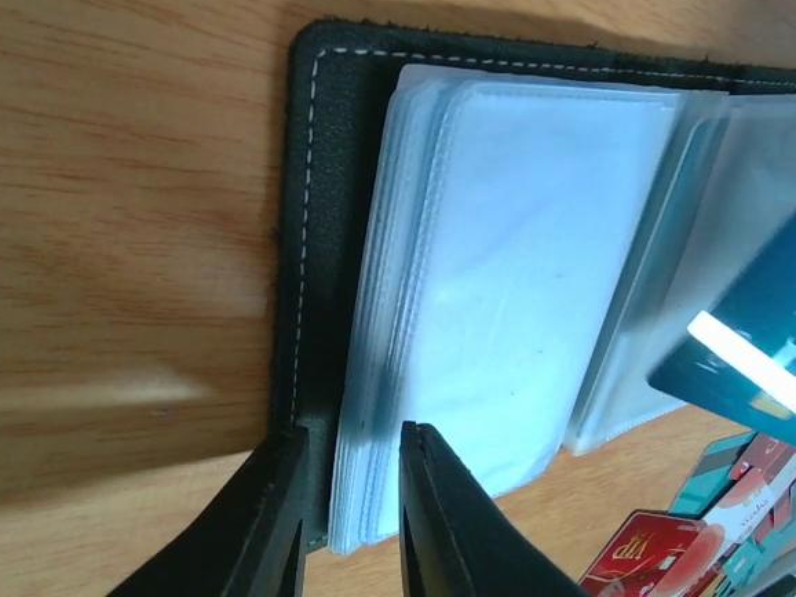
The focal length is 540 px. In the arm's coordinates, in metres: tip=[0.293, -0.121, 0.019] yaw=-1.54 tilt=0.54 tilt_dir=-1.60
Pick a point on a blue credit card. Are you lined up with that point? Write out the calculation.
Blue credit card: pixel (730, 396)
Spot straight below the gripper: (350, 447)
Error right in the picture ~ 0.092 m
Error up in the picture ~ -0.013 m (as if seen from straight overhead; perspective puts the point's pixel above the landing spot)
Picture right, in the arm's axes = (cos(yaw), sin(yaw)) = (cos(-1.54), sin(-1.54)) = (0.031, -1.000)
Picture up, in the arm's axes = (-sin(yaw), cos(yaw)) = (1.000, 0.031)
Move = error right * picture right + error up * picture up = 0.092 * (0.031, -1.000) + (-0.013) * (1.000, 0.031) = (-0.010, -0.092) m
Target = tip + move = (0.293, -0.121) + (-0.010, -0.092) = (0.283, -0.213) m
Length of the move = sqrt((-0.010)**2 + (-0.092)**2) = 0.093 m
Lined up (within 0.02 m)? 0.093 >= 0.02, so no
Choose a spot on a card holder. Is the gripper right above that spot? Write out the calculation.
Card holder: pixel (344, 65)
Spot straight below the gripper: (350, 447)
Error right in the picture ~ 0.002 m
Error up in the picture ~ 0.064 m
Picture right, in the arm's axes = (cos(yaw), sin(yaw)) = (cos(-1.54), sin(-1.54)) = (0.031, -1.000)
Picture up, in the arm's axes = (-sin(yaw), cos(yaw)) = (1.000, 0.031)
Move = error right * picture right + error up * picture up = 0.002 * (0.031, -1.000) + 0.064 * (1.000, 0.031) = (0.064, 0.000) m
Target = tip + move = (0.293, -0.121) + (0.064, 0.000) = (0.357, -0.121) m
Length of the move = sqrt(0.064**2 + 0.000**2) = 0.064 m
Lined up (within 0.02 m)? 0.064 >= 0.02, so no
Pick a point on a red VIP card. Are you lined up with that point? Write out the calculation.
Red VIP card: pixel (650, 542)
Spot straight below the gripper: (350, 447)
Error right in the picture ~ 0.159 m
Error up in the picture ~ -0.148 m
Picture right, in the arm's axes = (cos(yaw), sin(yaw)) = (cos(-1.54), sin(-1.54)) = (0.031, -1.000)
Picture up, in the arm's axes = (-sin(yaw), cos(yaw)) = (1.000, 0.031)
Move = error right * picture right + error up * picture up = 0.159 * (0.031, -1.000) + (-0.148) * (1.000, 0.031) = (-0.143, -0.164) m
Target = tip + move = (0.293, -0.121) + (-0.143, -0.164) = (0.150, -0.285) m
Length of the move = sqrt((-0.143)**2 + (-0.164)**2) = 0.218 m
Lined up (within 0.02 m)? 0.218 >= 0.02, so no
